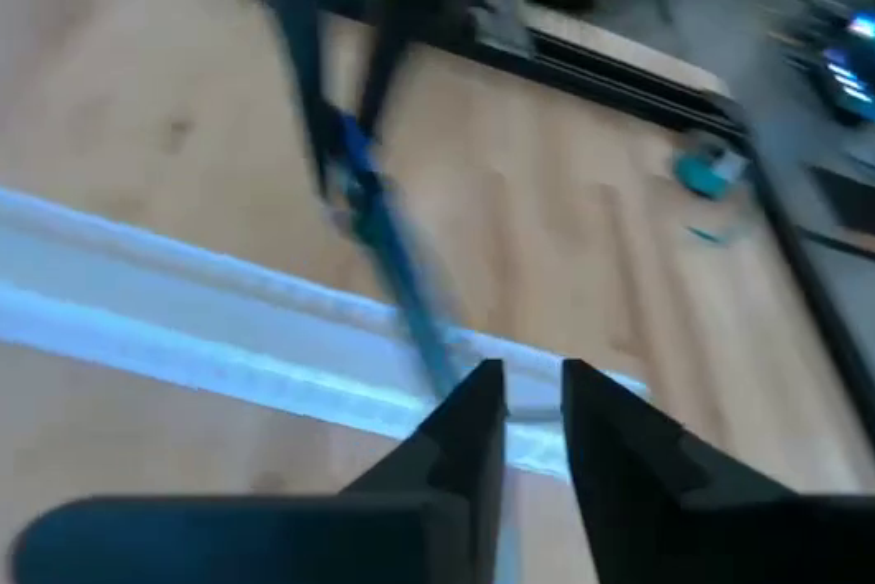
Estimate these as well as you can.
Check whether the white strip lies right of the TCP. no
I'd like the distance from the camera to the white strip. around 26.4 cm
